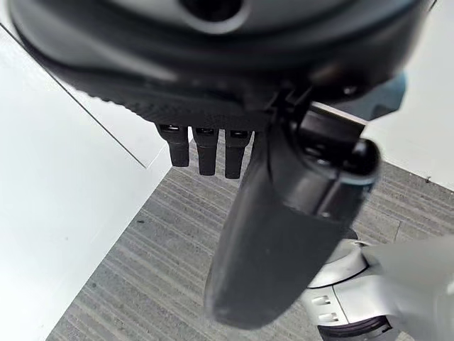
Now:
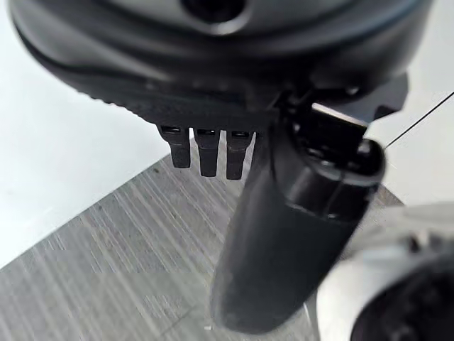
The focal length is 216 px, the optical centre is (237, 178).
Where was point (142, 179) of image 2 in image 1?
[130, 235]
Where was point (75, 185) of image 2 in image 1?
[58, 271]
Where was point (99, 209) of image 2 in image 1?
[93, 285]
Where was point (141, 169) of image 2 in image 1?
[125, 225]
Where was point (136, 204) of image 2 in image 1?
[132, 265]
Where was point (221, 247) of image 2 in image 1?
hidden
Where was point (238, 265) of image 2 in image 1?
on the gripper
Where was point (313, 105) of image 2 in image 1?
moved
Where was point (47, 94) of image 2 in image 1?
out of view
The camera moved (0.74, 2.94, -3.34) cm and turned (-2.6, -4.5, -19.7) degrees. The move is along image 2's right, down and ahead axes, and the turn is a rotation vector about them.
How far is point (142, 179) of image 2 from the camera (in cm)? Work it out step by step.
Match in image 1: (130, 235)
Lens distortion: small
Without the rotation = (130, 235) rotated by (2.6, 4.5, 19.7) degrees = (140, 188)
Shift in y = 188 - 179 = 9 px, too small to triangulate
Depth by eye ≈ 69.4 cm
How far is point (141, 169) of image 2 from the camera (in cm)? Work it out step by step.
Match in image 1: (125, 225)
Lens distortion: small
Without the rotation = (125, 225) rotated by (2.6, 4.5, 19.7) degrees = (139, 178)
Shift in y = 178 - 169 = 9 px, too small to triangulate
Depth by eye ≈ 72.0 cm
